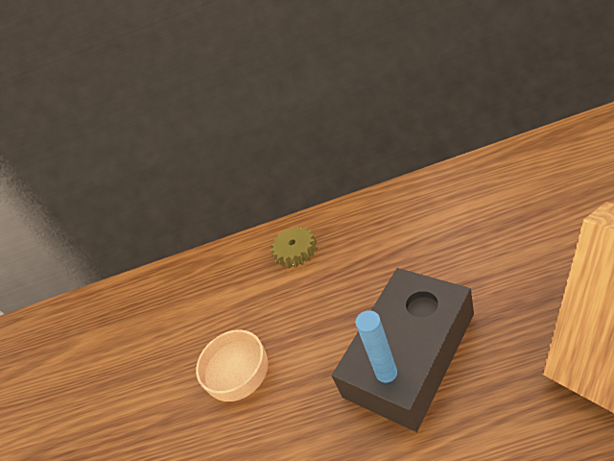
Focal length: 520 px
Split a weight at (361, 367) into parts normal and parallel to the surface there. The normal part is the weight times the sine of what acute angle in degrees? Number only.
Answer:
90
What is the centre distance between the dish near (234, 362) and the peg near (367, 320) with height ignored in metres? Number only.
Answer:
0.13
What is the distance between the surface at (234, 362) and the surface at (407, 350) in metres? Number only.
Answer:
0.15
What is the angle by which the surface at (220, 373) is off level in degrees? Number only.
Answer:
0
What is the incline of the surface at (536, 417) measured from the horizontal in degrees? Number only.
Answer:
0
